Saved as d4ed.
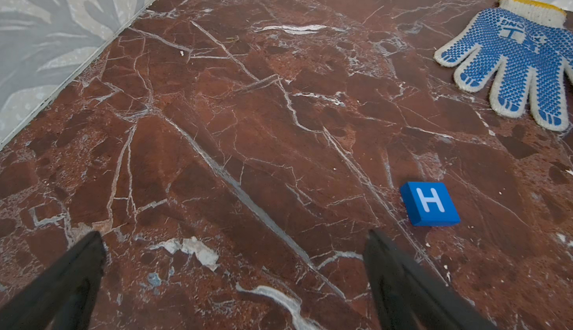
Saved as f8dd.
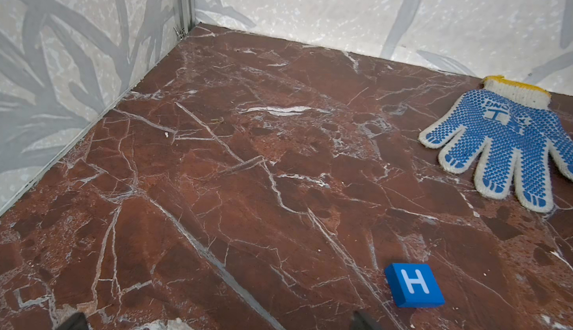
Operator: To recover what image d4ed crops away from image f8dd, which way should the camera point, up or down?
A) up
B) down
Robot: A
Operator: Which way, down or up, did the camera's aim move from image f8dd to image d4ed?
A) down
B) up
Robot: A
